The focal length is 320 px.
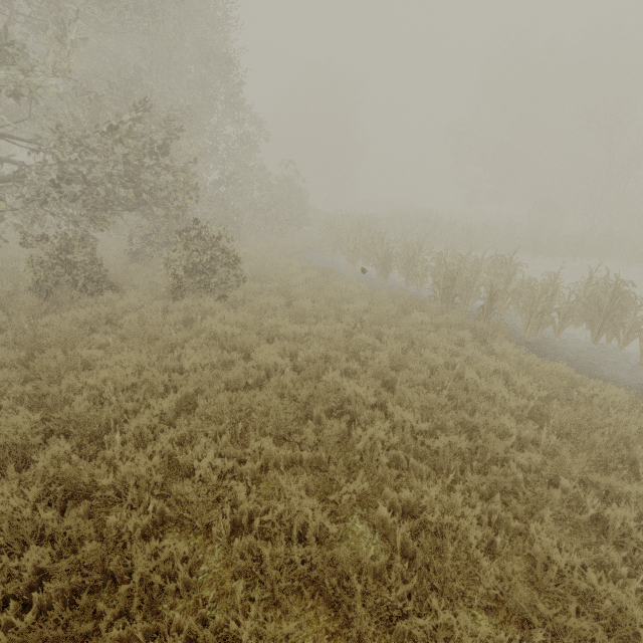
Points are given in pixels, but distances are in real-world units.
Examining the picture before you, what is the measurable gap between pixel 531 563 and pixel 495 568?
59cm

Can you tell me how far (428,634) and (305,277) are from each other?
10.6 meters

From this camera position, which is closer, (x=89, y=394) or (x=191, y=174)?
(x=89, y=394)

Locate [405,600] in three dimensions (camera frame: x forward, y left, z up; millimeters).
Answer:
(2996, -782, -2598)

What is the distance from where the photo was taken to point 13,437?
405 cm

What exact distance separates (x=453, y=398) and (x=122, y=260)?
1406 cm

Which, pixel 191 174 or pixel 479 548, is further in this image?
pixel 191 174

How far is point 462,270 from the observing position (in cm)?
1119

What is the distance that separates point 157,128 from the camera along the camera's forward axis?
977 centimetres

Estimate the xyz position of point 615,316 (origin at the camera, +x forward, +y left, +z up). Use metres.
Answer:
(8.25, -7.54, 0.12)

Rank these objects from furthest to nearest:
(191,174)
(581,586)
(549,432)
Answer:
(191,174) > (549,432) > (581,586)

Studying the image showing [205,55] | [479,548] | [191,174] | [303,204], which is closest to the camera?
[479,548]

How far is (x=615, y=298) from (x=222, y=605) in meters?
10.5

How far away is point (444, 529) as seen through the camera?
3.46 m

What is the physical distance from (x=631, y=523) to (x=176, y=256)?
10.4 m

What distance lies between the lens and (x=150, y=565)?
112 inches

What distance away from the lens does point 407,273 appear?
12.8 m

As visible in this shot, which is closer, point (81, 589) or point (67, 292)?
point (81, 589)

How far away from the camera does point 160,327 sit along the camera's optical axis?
26.0 feet

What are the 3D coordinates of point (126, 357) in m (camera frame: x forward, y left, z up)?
(6.22, 3.78, -0.69)

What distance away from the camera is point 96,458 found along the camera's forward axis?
4129mm
